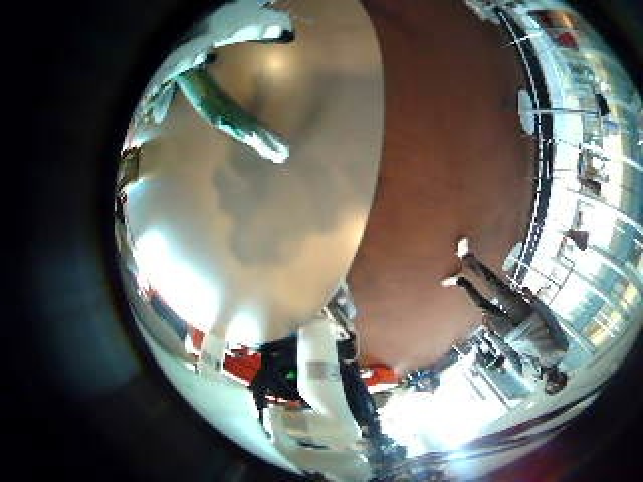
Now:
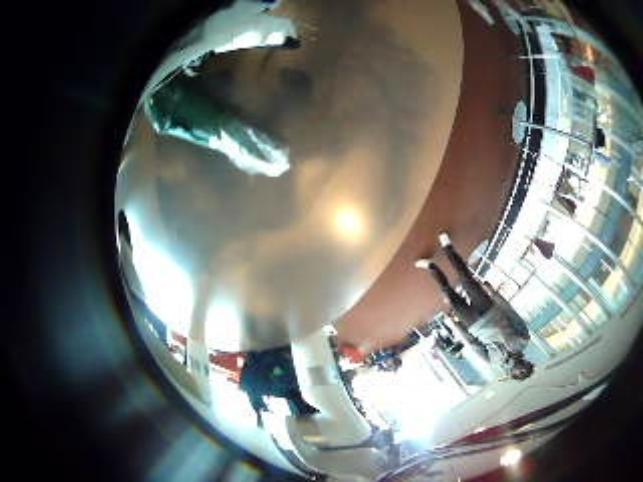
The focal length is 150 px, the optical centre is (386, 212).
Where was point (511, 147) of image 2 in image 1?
[524, 139]
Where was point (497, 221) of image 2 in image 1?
[528, 220]
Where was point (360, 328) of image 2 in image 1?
[393, 346]
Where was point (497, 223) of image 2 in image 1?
[528, 222]
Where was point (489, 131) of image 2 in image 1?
[496, 127]
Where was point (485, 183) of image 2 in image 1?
[505, 182]
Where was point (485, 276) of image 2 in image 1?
[523, 281]
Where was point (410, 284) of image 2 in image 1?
[441, 298]
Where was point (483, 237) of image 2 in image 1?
[516, 240]
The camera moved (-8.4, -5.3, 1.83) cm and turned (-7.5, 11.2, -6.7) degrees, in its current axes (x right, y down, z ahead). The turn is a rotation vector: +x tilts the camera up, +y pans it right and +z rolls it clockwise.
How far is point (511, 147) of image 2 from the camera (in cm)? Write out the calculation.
Match in image 1: (524, 139)
Lens distortion: too large to triangulate
Depth by eye: about 153.4 cm
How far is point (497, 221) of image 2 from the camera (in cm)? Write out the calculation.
Match in image 1: (528, 220)
Lens distortion: too large to triangulate
Depth by eye: about 233.8 cm
